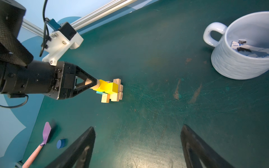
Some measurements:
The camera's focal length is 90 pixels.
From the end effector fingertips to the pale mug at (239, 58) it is 8.6 inches.
